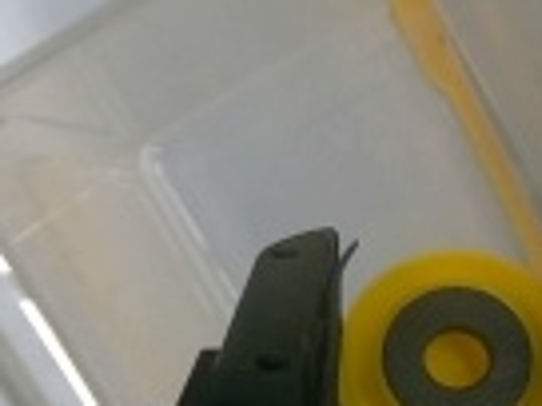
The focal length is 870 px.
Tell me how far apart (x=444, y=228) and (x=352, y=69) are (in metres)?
0.082

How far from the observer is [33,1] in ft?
1.306

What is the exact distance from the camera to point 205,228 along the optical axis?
1.296ft

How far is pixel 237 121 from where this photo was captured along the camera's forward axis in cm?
39.4

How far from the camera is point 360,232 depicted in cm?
39.3

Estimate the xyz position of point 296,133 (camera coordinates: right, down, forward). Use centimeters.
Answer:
(1.3, -3.1, 39.3)

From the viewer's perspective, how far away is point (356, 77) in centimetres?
39.0

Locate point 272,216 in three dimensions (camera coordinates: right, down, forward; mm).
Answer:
(2, 7, 395)

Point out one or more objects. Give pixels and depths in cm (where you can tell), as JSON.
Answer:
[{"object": "small yellow wheel", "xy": [460, 364]}, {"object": "drawer", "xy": [205, 145], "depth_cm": 39.6}]

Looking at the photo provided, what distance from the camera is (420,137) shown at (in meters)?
0.389

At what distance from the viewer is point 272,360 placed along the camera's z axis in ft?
0.252

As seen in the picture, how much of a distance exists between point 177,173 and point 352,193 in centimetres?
7.8

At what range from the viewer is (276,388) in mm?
73

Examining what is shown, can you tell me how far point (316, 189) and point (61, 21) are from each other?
0.429 feet
